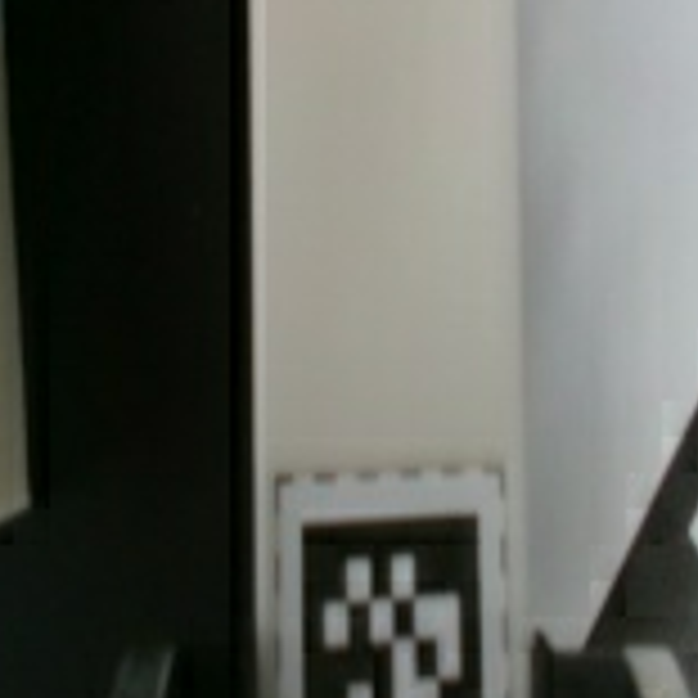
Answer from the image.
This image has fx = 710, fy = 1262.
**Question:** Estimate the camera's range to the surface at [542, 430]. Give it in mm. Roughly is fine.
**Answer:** About 110 millimetres.

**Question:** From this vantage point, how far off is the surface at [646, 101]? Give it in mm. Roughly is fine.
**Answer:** The surface at [646, 101] sits about 112 millimetres away.

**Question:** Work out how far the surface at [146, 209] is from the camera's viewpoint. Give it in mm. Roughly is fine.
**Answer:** The camera is 106 millimetres from the surface at [146, 209].

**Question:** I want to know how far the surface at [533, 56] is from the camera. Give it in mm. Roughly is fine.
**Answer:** Estimated at 111 millimetres.

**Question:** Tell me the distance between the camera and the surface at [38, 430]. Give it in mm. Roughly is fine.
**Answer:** About 104 millimetres from the camera.

